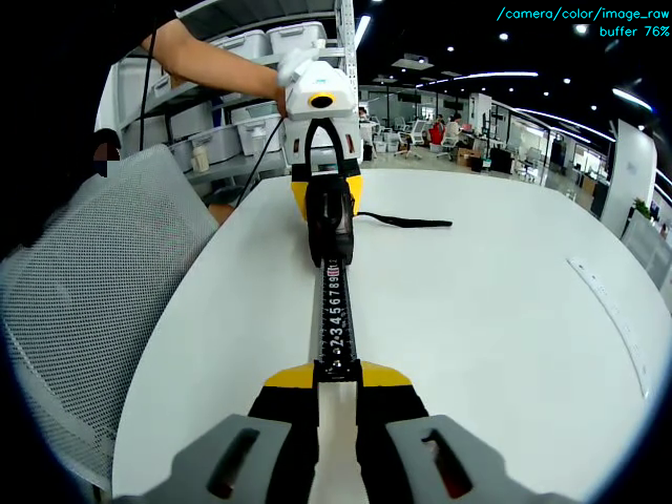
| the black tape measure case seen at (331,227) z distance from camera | 20 cm. |
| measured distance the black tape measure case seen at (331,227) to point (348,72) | 95 cm. |
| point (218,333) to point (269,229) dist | 19 cm. |
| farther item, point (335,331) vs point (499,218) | Point (499,218). |
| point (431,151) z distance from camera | 425 cm. |
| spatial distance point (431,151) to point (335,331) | 521 cm. |
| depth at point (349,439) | 10 cm. |
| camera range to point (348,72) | 72 cm. |
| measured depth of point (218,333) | 17 cm. |
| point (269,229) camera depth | 32 cm. |
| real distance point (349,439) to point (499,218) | 41 cm. |
